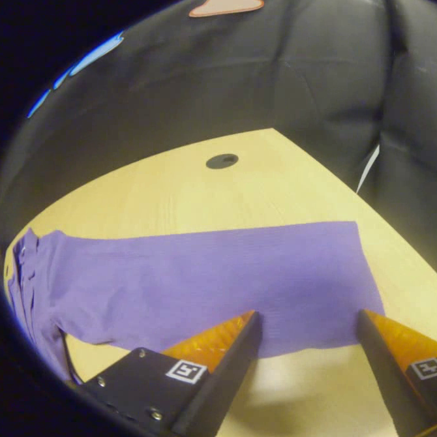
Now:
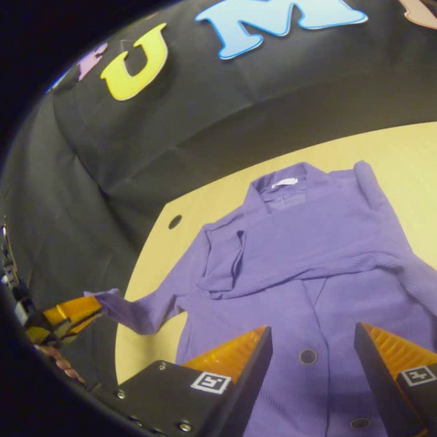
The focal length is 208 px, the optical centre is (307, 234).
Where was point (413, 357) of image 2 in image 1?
on the gripper
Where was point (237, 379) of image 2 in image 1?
on the gripper
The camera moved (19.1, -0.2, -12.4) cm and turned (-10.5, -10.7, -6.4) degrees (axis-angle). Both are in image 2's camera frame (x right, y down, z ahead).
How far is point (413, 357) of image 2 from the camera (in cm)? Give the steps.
Match in image 1: it moves with the camera, so can't triangulate
Depth by eye: about 8.3 cm
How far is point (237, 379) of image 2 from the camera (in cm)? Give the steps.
Match in image 1: it moves with the camera, so can't triangulate
Depth by eye: about 7.0 cm
